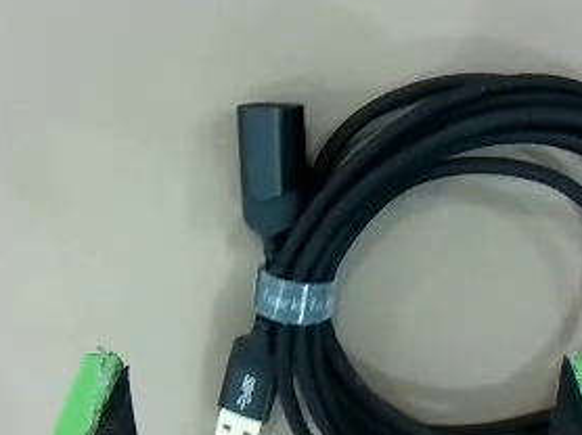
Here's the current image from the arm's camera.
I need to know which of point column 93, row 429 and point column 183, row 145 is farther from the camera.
point column 183, row 145

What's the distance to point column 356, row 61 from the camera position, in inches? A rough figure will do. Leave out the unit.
8

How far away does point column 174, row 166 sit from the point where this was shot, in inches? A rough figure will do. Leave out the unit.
8

